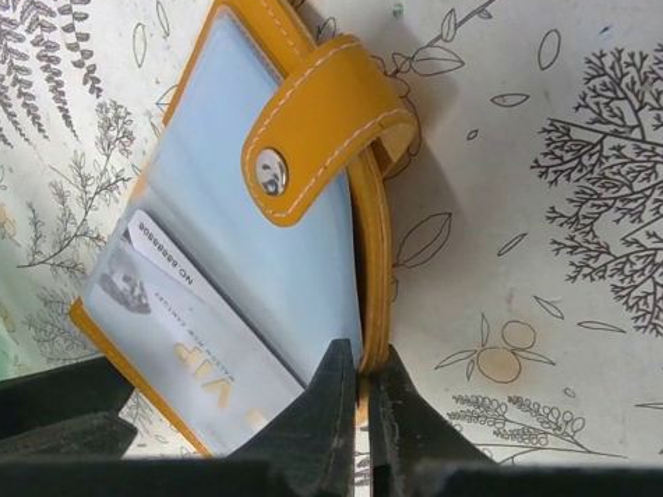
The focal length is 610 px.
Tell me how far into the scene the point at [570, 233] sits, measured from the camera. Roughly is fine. 13 centimetres
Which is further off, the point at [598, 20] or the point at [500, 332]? the point at [500, 332]
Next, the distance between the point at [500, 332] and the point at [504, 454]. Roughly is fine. 4 centimetres
